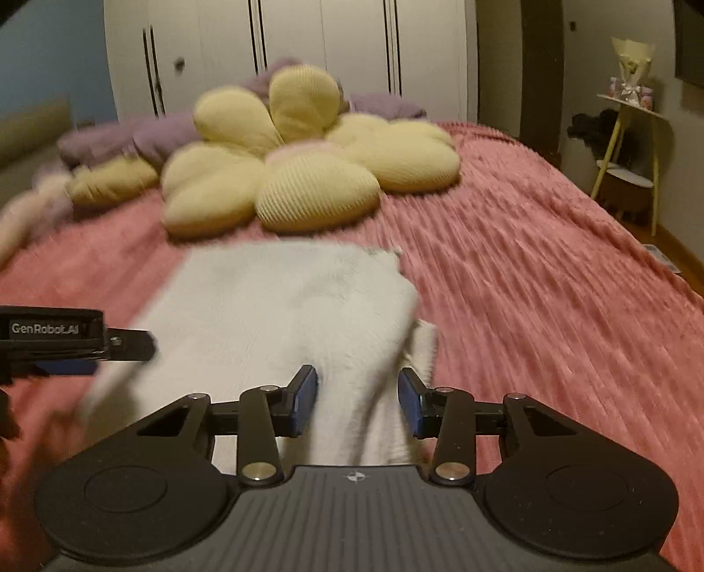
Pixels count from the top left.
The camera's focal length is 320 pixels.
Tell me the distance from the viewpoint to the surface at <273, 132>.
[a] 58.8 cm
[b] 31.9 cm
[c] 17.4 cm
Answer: a
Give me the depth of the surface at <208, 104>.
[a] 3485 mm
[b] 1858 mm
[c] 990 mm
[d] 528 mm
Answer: d
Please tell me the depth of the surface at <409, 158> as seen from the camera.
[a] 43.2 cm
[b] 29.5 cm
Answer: a
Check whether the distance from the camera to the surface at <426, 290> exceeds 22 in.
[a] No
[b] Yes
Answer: a
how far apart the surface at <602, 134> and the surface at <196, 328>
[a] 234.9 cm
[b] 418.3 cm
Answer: a
